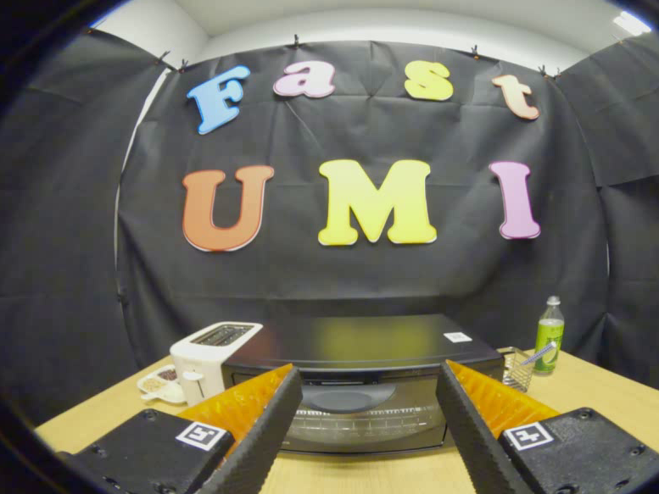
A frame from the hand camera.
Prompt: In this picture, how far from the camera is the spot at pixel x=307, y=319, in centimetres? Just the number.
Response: 48.2

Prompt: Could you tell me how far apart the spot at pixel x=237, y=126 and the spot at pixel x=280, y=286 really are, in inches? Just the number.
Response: 25.9

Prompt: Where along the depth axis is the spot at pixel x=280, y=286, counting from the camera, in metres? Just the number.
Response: 0.747

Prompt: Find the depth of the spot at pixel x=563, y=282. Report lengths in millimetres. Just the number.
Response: 660

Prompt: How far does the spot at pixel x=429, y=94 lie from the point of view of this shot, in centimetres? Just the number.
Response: 83.4

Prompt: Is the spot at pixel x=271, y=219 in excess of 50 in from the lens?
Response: No

